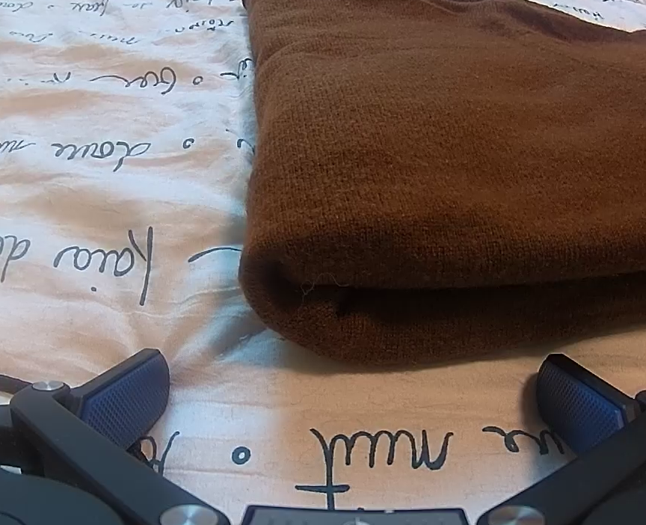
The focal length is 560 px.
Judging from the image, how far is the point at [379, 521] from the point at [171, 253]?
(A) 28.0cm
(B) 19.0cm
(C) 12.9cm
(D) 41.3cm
C
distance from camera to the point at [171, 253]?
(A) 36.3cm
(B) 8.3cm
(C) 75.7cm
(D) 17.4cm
D
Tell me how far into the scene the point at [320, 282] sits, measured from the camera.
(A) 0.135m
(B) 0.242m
A
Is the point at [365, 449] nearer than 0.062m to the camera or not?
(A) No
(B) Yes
A
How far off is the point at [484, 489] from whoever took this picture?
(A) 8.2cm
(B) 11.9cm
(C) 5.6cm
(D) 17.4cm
B
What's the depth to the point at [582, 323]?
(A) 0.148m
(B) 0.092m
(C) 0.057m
A
